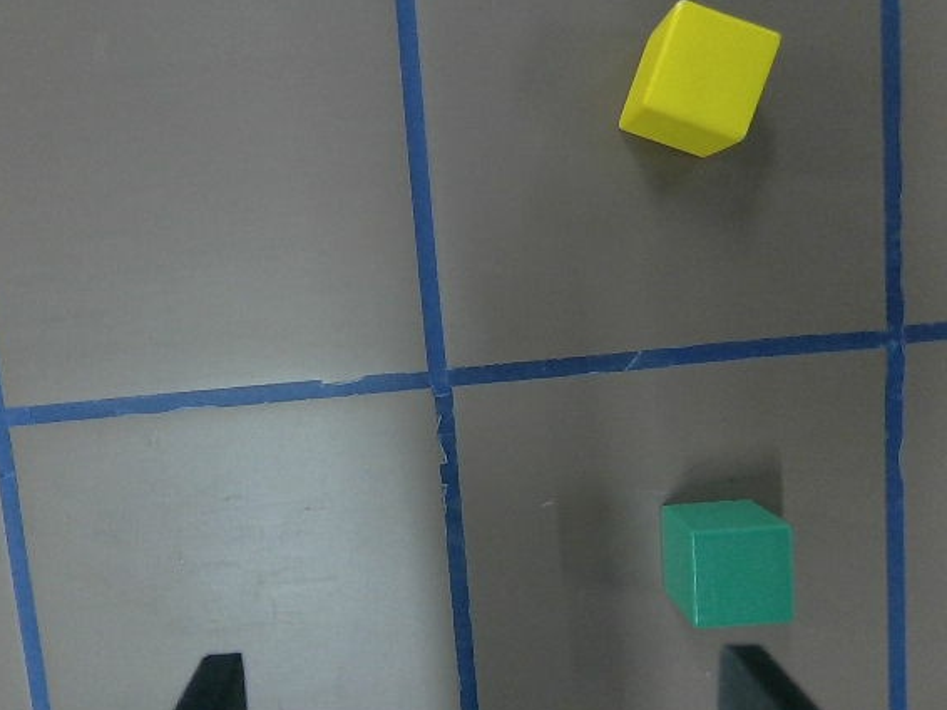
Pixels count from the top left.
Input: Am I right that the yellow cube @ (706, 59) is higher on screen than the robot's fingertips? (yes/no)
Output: Yes.
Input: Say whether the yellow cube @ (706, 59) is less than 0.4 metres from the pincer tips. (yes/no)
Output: yes
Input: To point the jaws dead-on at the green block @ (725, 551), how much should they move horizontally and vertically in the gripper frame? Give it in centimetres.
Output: Go 13.4 centimetres right and 4.4 centimetres down.
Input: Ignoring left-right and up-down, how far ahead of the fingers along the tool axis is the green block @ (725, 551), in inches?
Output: Approximately 8.2 inches.
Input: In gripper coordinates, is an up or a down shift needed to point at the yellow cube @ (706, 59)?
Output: Shift up.
